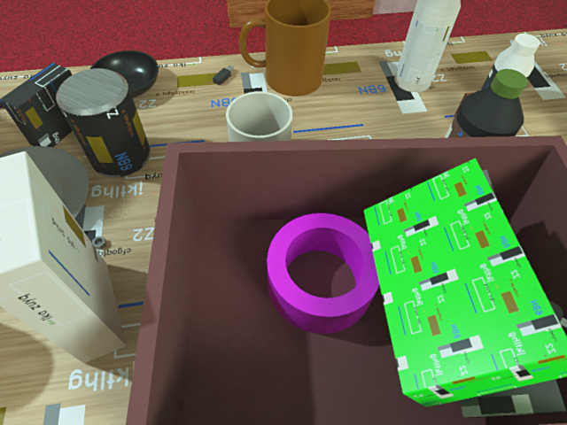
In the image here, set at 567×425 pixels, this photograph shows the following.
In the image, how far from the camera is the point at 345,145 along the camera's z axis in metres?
0.39

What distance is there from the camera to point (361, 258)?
0.41 metres

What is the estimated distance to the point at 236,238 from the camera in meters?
0.46

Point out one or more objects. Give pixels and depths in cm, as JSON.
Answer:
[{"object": "plug", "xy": [222, 75], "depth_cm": 61.1}, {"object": "box", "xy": [39, 107], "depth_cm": 49.5}, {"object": "mug", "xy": [291, 44], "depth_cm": 53.6}]

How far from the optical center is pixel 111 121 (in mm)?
440

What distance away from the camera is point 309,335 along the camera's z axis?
1.329ft

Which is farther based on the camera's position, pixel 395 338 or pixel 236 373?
pixel 236 373

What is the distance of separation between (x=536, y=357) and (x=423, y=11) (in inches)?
17.57

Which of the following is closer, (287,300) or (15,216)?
(15,216)

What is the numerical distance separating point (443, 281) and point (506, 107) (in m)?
0.23

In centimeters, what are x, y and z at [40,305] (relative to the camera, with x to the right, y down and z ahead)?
(-16.8, 6.4, 28.6)

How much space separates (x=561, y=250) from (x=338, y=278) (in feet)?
0.70

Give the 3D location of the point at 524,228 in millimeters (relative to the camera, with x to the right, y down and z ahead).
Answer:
(259, 18, 443)

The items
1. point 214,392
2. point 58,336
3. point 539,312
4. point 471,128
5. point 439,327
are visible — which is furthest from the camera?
point 471,128

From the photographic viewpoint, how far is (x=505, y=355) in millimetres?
247

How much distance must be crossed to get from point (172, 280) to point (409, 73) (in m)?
0.45

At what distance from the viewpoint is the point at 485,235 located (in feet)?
0.97

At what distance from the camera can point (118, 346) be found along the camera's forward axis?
39.1 centimetres
